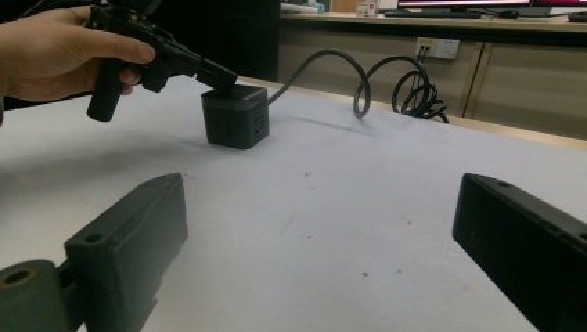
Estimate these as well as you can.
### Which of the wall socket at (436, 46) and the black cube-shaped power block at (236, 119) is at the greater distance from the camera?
That would be the wall socket.

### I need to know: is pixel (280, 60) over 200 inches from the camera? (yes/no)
No

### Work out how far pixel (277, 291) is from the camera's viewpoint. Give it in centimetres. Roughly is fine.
18 centimetres, roughly.

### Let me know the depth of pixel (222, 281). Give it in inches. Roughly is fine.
Depth: 7 inches.

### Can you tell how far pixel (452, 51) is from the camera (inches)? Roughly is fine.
Depth: 51 inches.

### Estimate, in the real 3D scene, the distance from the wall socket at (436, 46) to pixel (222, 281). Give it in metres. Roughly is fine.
The distance is about 1.43 metres.

